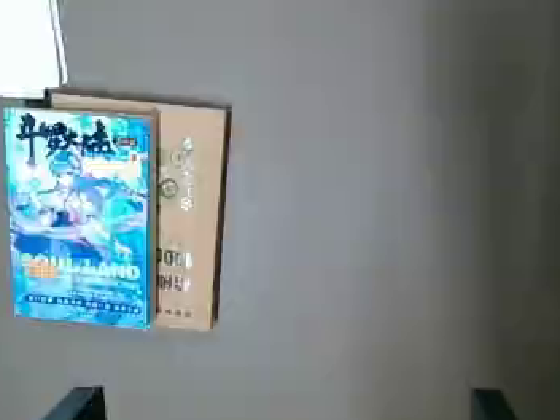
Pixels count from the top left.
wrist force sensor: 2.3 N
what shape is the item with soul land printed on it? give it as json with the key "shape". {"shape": "rectangle"}
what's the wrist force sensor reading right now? the wrist force sensor reads 2.3 N.
what is distance of the spot at pixel <436, 204> to the camera
I need it in millimetres. No need to be exact. Leave out the unit. 616
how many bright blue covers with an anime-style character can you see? there is one.
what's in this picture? a bright blue soul land box or book lies on top of a tan one on a plain grey surface, with something white in the top left corner and dark gripper tips at the bottom edge.
